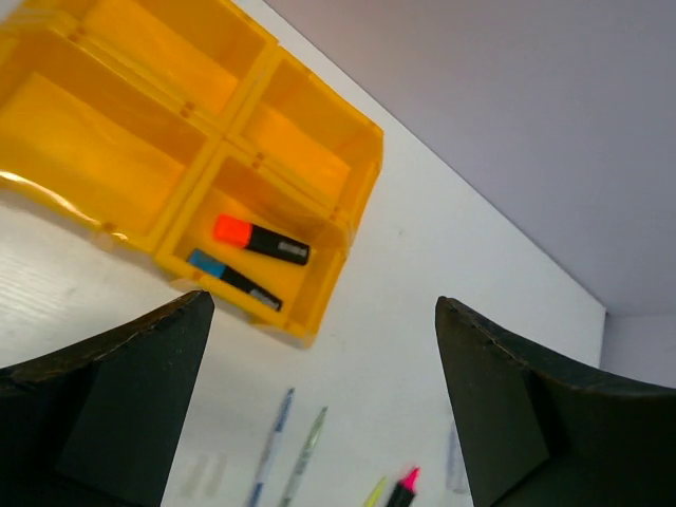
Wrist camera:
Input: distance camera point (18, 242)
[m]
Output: Roughly 0.327m from the viewpoint.
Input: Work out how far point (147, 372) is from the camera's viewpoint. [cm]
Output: About 10.3cm.
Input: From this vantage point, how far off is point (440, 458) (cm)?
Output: About 53.3cm.
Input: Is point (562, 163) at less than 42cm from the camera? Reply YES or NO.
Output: NO
